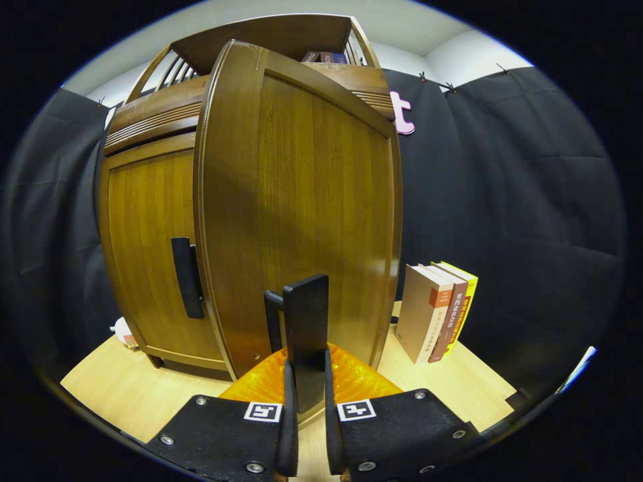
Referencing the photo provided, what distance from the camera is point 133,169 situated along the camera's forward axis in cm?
24.4

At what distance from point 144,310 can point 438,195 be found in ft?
3.769

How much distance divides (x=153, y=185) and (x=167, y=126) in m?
0.121

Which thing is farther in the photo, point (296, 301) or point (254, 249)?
point (254, 249)

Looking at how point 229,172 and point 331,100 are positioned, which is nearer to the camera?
point 229,172

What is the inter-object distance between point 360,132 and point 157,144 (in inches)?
12.63

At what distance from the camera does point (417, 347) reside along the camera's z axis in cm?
47.3

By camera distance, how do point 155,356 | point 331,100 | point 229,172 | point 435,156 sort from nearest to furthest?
1. point 229,172
2. point 331,100
3. point 155,356
4. point 435,156

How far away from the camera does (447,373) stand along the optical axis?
0.389 meters

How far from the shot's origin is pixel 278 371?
9.4 centimetres

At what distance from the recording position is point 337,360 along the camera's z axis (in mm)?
109

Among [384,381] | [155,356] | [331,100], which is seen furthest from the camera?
[155,356]

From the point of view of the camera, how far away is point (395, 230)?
32.6cm

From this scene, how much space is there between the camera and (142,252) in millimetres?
276

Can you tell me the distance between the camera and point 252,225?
0.128 metres

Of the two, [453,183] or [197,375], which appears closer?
[197,375]

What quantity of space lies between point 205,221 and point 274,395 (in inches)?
4.30

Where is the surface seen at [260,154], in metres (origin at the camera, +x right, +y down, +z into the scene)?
(-0.038, -0.064, 0.124)

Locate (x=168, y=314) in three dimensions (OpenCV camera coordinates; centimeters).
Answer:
(-29.1, 16.1, 30.9)

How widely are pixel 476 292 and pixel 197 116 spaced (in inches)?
49.74

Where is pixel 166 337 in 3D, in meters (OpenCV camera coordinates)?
(-0.329, 0.236, 0.324)

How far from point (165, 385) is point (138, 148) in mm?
621

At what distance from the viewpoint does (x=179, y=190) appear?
26.8 cm
